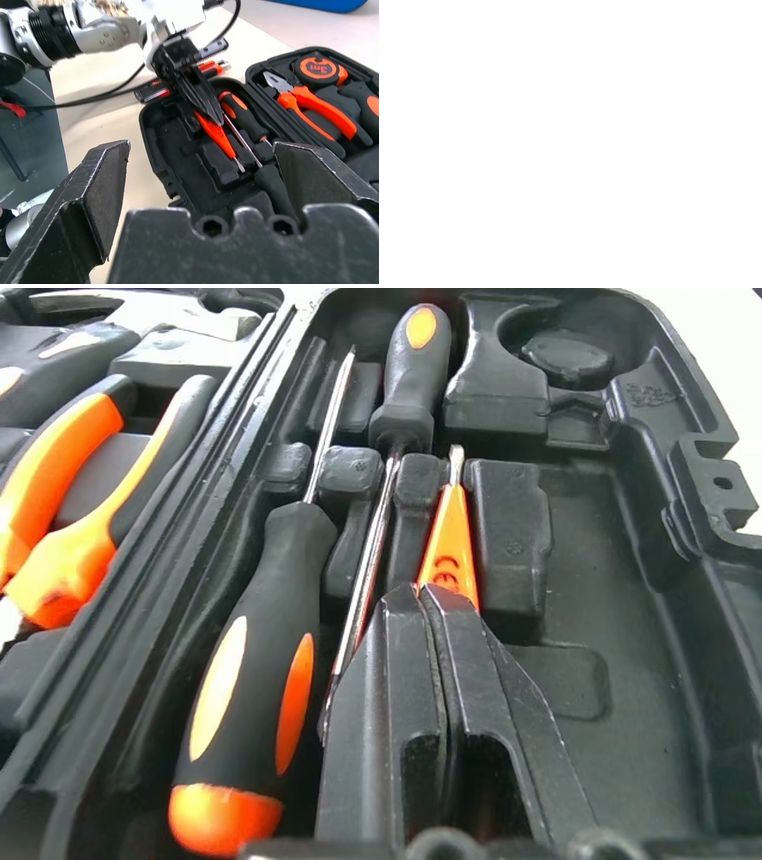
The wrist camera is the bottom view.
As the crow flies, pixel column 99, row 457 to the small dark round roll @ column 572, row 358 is 175 millimeters.
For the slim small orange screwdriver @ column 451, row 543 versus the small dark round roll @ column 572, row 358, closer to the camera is the slim small orange screwdriver.
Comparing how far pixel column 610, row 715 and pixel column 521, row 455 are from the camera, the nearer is pixel column 610, row 715.
